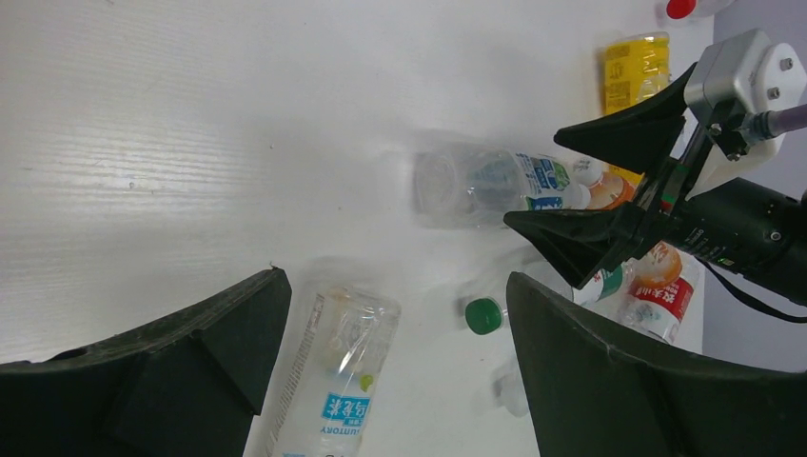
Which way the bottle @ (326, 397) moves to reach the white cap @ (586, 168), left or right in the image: right.
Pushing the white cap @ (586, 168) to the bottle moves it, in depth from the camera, closer
